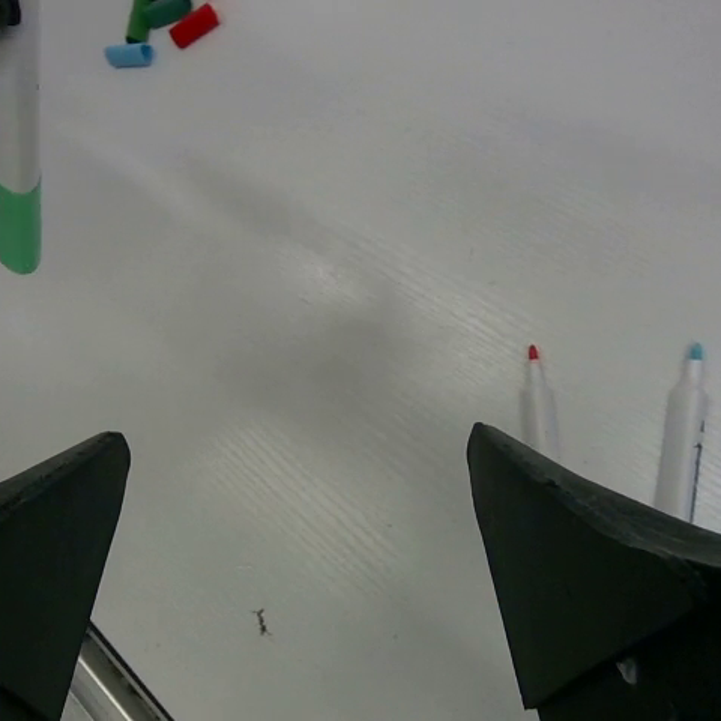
Input: Must the jaws be moved left so they line up with the pen at (11,134)? Yes or no?
Output: Yes.
Input: How much more must the gripper move forward for its fingers to be level with the pen at (11,134) in metres?
Output: Around 0.046 m to go.
